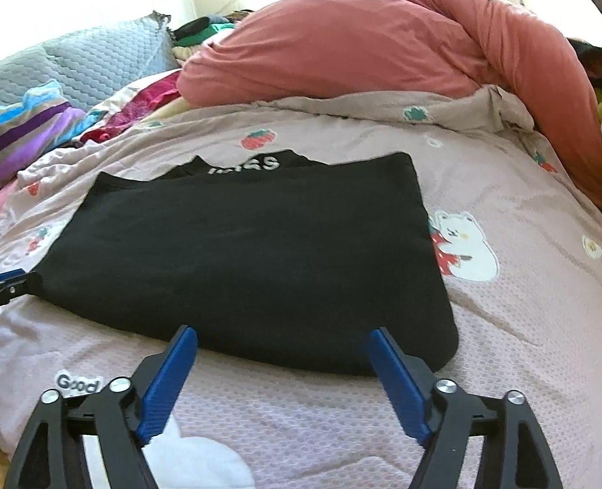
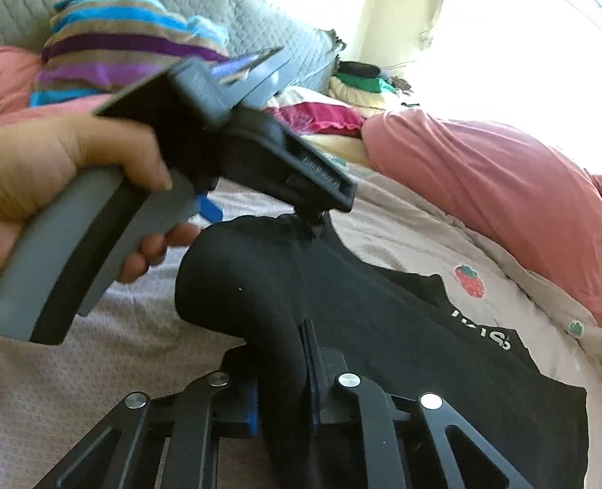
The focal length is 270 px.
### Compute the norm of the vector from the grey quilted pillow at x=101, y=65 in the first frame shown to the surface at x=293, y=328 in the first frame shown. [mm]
About 1555 mm.

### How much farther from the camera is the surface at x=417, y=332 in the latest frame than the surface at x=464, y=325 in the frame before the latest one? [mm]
42 mm.

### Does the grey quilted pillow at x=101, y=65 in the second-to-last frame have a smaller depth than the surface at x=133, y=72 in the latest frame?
No.

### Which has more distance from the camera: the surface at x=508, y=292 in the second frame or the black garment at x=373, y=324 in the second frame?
The surface at x=508, y=292 in the second frame.

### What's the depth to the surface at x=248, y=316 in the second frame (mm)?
About 87 mm.

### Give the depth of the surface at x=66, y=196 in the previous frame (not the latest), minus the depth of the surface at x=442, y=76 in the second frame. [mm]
-1591 mm.

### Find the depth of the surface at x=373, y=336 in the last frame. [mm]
About 177 mm.

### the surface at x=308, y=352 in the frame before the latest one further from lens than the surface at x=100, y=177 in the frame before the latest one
No.

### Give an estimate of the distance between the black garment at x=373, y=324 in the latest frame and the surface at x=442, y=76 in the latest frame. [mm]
About 2790 mm.

